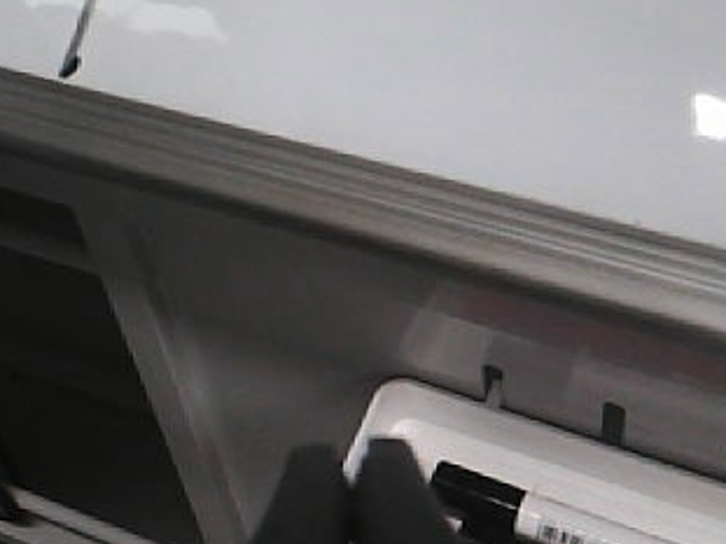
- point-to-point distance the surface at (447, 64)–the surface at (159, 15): 7.7cm
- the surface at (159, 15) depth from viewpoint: 28.3cm
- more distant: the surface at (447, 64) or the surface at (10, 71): the surface at (10, 71)
